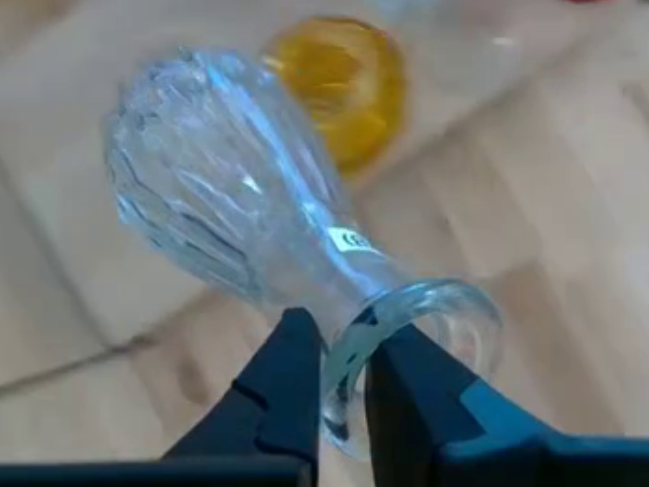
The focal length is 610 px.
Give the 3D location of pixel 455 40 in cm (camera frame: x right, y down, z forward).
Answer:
(7.5, -11.7, 35.2)

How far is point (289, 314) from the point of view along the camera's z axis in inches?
3.99

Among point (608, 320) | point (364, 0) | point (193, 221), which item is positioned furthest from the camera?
point (608, 320)

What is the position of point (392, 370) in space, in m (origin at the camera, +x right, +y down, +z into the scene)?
(0.009, 0.016, 0.080)

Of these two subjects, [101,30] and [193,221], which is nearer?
[193,221]

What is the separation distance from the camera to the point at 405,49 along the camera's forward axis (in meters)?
0.354

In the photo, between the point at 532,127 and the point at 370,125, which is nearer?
the point at 370,125

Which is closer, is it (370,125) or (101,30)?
(370,125)

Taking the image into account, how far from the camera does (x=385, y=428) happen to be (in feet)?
0.253

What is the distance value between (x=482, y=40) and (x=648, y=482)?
34.7 cm

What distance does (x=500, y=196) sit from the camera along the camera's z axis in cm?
39.1

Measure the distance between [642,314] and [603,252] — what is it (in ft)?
0.141

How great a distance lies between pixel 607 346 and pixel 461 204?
0.400ft

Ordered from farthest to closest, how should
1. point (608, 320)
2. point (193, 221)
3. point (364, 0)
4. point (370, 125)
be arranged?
point (608, 320)
point (364, 0)
point (370, 125)
point (193, 221)

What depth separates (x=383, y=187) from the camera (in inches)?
15.62

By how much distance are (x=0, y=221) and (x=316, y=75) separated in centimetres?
28.0

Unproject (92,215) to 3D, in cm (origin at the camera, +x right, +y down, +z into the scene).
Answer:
(-14.3, -1.7, 36.3)

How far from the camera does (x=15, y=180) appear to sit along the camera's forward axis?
0.367 m

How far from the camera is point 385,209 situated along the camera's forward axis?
1.298 ft

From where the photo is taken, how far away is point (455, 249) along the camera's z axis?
1.284 ft

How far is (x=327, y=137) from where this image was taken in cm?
26.0

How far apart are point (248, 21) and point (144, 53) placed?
6.8 centimetres

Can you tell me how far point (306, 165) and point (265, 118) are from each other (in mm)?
15
